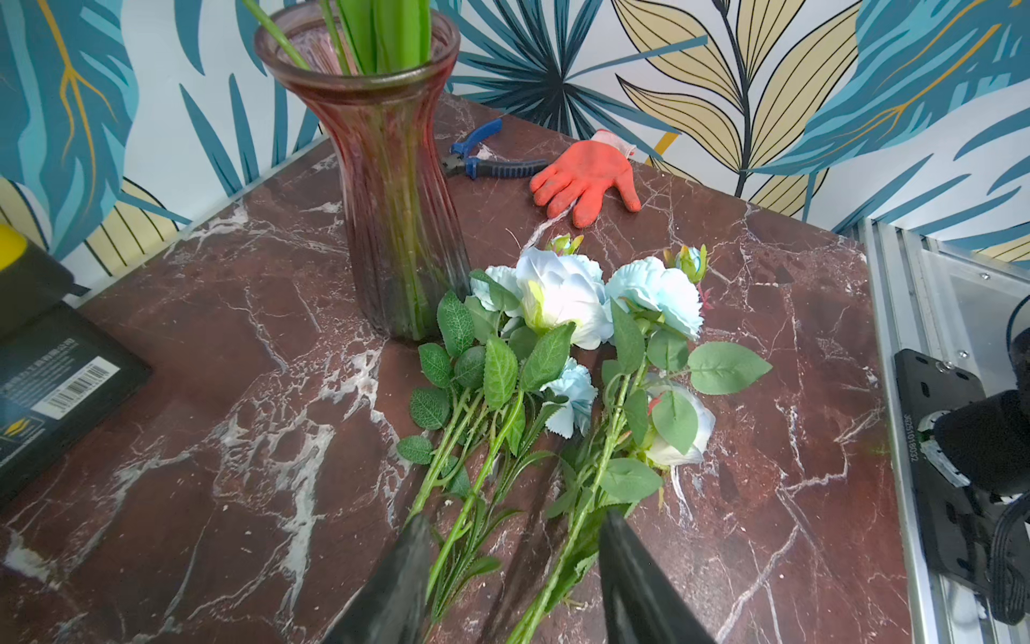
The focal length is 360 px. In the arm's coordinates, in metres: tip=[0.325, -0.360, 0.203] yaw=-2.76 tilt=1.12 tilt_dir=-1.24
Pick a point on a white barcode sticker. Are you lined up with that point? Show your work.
White barcode sticker: pixel (91, 377)
Where the gripper would land if lowered straight down: (489, 578)
Gap right in the image ≈ -0.288 m
Gap up in the image ≈ 0.109 m
Image right, in the arm's axes = (cos(yaw), sin(yaw)) = (cos(-2.76), sin(-2.76)) = (-0.928, -0.372)
Image up, in the arm's axes = (-sin(yaw), cos(yaw)) = (0.372, -0.928)
Move = gap right × image right + gap up × image up = -0.288 × (-0.928, -0.372) + 0.109 × (0.372, -0.928) = (0.308, 0.006) m
Target = tip + move = (0.325, -0.360) + (0.308, 0.006) = (0.633, -0.354) m
Length of the move = √(0.308² + 0.006²) = 0.308 m
Lined up (within 0.02 m)? 0.308 ≥ 0.02, so no
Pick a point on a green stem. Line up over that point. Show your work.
Green stem: pixel (273, 28)
Where the gripper would land if lowered straight down: (489, 578)
Gap right in the image ≈ -0.118 m
Gap up in the image ≈ 0.193 m
Image right, in the arm's axes = (cos(yaw), sin(yaw)) = (cos(-2.76), sin(-2.76)) = (-0.928, -0.372)
Image up, in the arm's axes = (-sin(yaw), cos(yaw)) = (0.372, -0.928)
Move = gap right × image right + gap up × image up = -0.118 × (-0.928, -0.372) + 0.193 × (0.372, -0.928) = (0.181, -0.135) m
Target = tip + move = (0.325, -0.360) + (0.181, -0.135) = (0.506, -0.495) m
Length of the move = √(0.181² + (-0.135)²) = 0.226 m
Lined up to begin with (within 0.02 m)? 0.226 ≥ 0.02, so no
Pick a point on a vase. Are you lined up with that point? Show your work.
Vase: pixel (405, 244)
Where the gripper would land if lowered straight down: (489, 578)
Gap right in the image ≈ -0.069 m
Gap up in the image ≈ 0.175 m
Image right, in the arm's axes = (cos(yaw), sin(yaw)) = (cos(-2.76), sin(-2.76)) = (-0.928, -0.372)
Image up, in the arm's axes = (-sin(yaw), cos(yaw)) = (0.372, -0.928)
Move = gap right × image right + gap up × image up = -0.069 × (-0.928, -0.372) + 0.175 × (0.372, -0.928) = (0.129, -0.137) m
Target = tip + move = (0.325, -0.360) + (0.129, -0.137) = (0.454, -0.497) m
Length of the move = √(0.129² + (-0.137)²) = 0.188 m
Lined up (within 0.02 m)? 0.188 ≥ 0.02, so no
